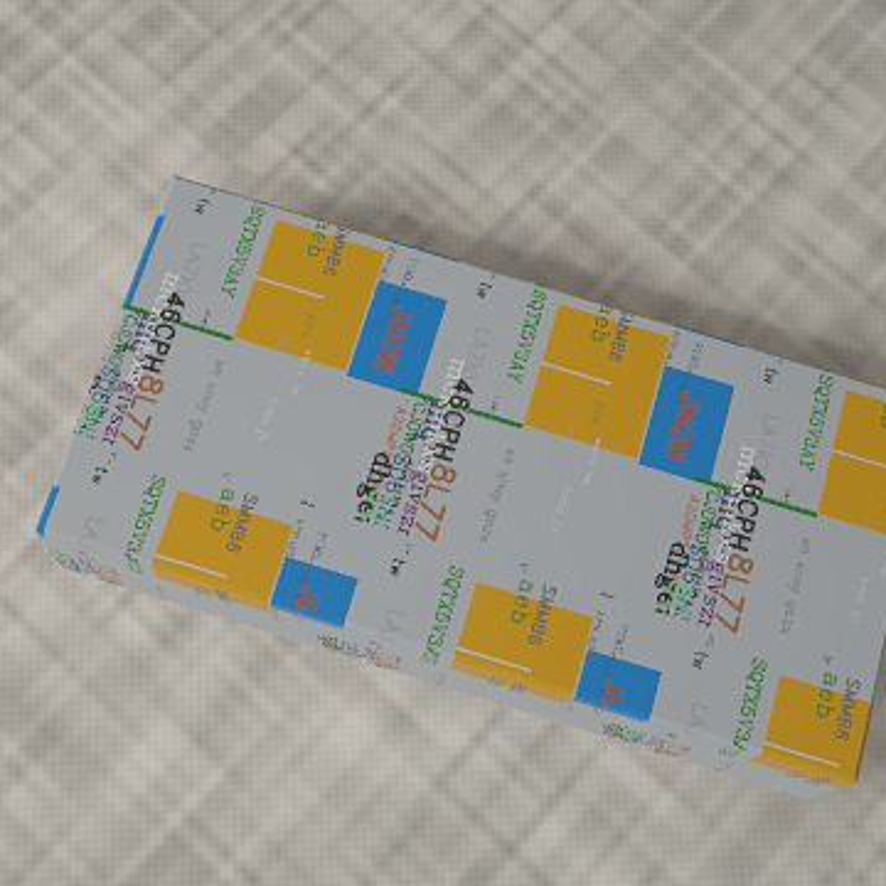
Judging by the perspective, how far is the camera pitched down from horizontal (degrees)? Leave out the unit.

72

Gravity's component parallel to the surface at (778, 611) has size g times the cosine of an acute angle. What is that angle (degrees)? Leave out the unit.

90

